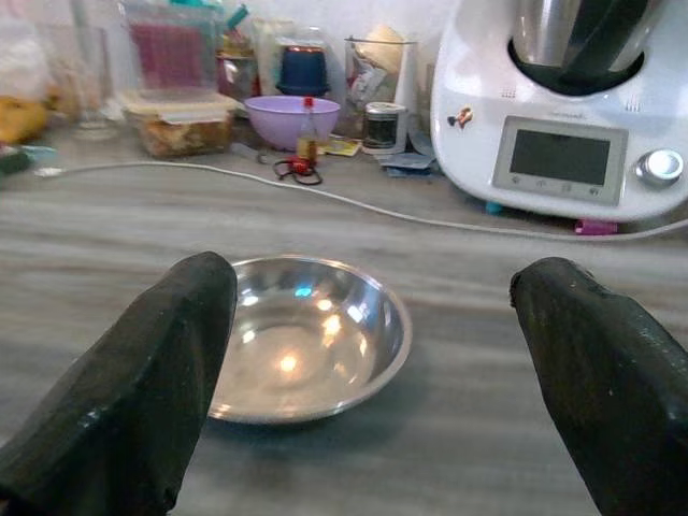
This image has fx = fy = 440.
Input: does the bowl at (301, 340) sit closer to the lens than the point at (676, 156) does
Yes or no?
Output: Yes.
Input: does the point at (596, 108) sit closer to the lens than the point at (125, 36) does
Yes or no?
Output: Yes.
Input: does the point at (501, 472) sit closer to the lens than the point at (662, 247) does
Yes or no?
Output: Yes.
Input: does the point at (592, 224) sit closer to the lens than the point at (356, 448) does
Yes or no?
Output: No.
